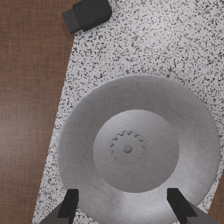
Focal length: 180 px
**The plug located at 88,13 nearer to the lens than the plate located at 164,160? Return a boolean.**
True

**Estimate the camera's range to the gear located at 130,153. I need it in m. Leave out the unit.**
0.233

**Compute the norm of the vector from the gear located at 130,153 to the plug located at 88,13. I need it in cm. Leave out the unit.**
17.6

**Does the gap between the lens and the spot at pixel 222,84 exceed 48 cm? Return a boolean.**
False

